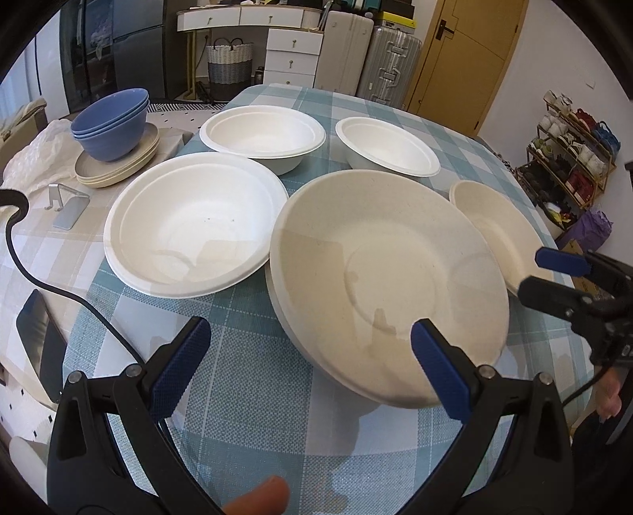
Input: how far away is pixel column 486, row 262 from the camera in this shot
Give it in inches. Digits only.
Output: 8
Input: Who is nearer to the camera, pixel column 205, row 77 or pixel column 228, row 334?
Output: pixel column 228, row 334
Input: Pixel column 361, row 90 further away than pixel column 131, row 121? Yes or no?
Output: Yes
Input: Report the depth value at pixel column 330, row 143. Give it in inches. Digits only.
Output: 15
Input: what is distance between pixel column 228, row 334 and pixel column 330, row 143
Give it in inches. Digits only.
Output: 13
Input: Please give distance of pixel column 131, row 121 from pixel column 205, row 77. Give it in inches. Digits only.
Output: 93
Input: Depth to pixel column 275, row 46, please. Give it in inches. Digits only.
Output: 55
